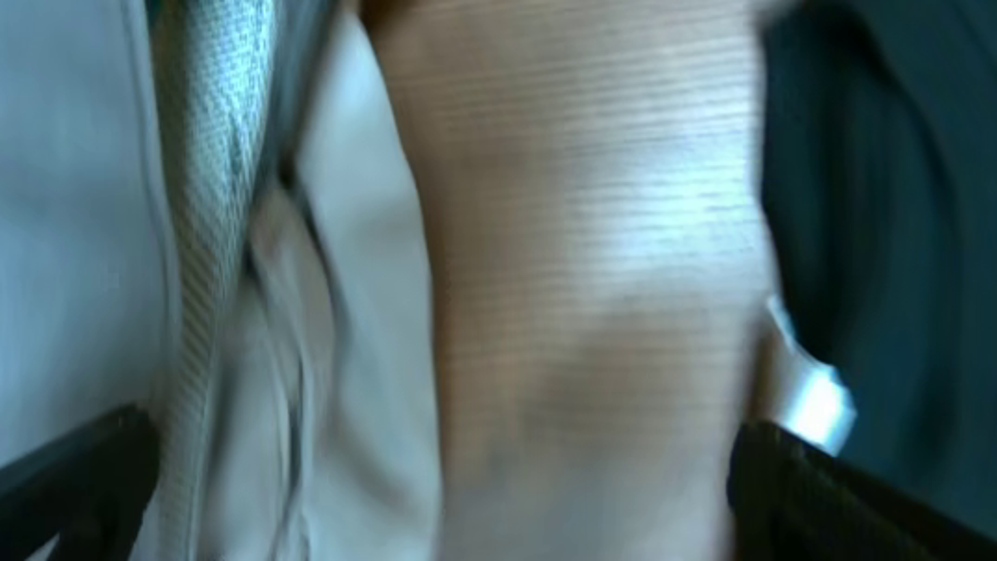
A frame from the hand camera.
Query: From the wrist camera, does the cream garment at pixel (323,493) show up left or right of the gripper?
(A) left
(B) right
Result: (A) left
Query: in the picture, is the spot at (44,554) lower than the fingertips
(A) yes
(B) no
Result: (A) yes
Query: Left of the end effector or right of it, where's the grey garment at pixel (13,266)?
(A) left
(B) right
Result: (A) left
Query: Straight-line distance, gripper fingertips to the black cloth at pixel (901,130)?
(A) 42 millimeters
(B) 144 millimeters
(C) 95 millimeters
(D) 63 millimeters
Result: (B) 144 millimeters
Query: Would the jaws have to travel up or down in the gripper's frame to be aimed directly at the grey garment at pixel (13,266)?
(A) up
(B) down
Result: (A) up
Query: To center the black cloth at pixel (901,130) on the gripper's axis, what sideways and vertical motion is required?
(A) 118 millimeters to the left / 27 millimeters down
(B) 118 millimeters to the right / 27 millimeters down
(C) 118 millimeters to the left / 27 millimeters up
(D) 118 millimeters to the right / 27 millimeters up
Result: (D) 118 millimeters to the right / 27 millimeters up
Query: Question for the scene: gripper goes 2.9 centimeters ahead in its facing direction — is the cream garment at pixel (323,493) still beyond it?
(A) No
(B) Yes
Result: (B) Yes
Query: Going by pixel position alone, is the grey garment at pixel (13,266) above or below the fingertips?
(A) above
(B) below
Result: (A) above
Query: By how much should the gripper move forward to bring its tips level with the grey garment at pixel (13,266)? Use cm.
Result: 1.3 centimeters
